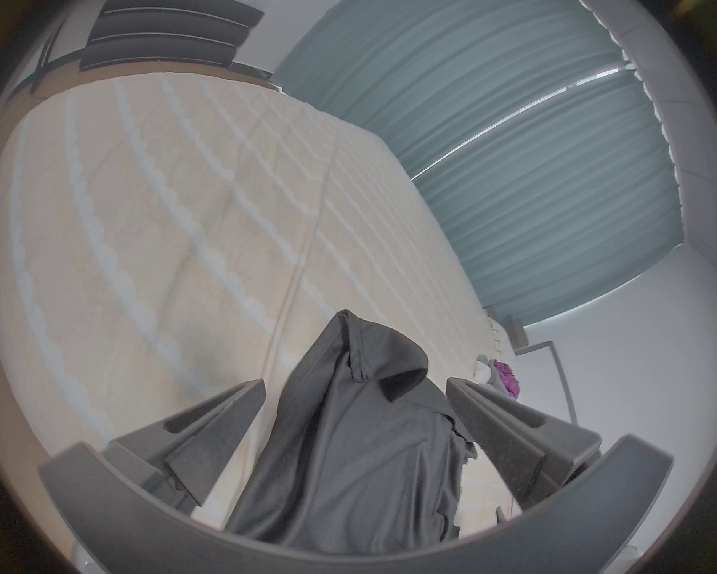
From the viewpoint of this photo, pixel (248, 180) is 20.6cm away.
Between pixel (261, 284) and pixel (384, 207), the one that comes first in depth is pixel (261, 284).
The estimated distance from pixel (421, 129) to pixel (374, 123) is 34.3cm.
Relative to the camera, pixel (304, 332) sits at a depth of 19.7cm.
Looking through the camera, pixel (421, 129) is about 112.2cm away.
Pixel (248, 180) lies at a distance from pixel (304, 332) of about 19.6cm.
